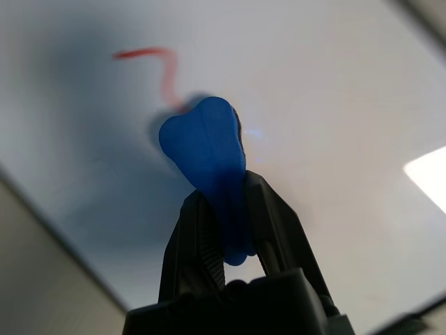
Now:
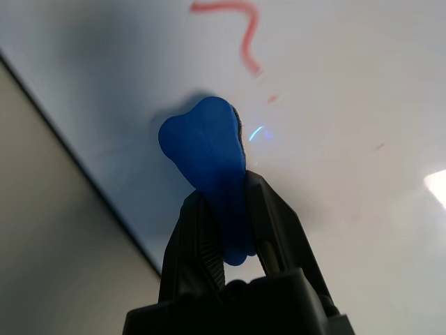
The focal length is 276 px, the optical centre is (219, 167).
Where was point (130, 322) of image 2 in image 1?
on the gripper
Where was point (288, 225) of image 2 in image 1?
on the gripper
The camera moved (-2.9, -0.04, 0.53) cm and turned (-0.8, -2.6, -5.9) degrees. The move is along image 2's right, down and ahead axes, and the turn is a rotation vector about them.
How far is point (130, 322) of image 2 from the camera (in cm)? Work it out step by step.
Same point in image 1: it moves with the camera, so can't triangulate
Estimated depth ~ 7.2 cm
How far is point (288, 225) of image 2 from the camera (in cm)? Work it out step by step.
Same point in image 1: it moves with the camera, so can't triangulate
Estimated depth ~ 9.5 cm
